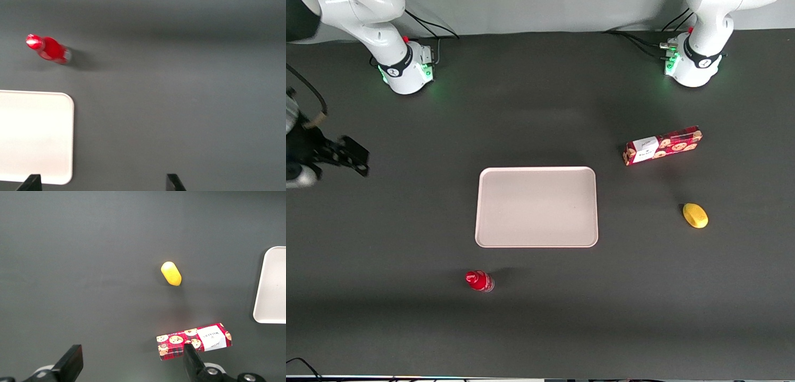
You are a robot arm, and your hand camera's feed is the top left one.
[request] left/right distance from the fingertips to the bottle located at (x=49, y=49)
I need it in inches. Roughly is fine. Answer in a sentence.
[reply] Measured left/right from the fingertips, the bottle located at (x=49, y=49) sits 5 in left.
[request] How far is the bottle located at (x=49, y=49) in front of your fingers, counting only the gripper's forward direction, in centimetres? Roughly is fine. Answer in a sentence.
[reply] Along the gripper's pointing direction, the bottle located at (x=49, y=49) lies ahead of the fingertips by 32 cm.
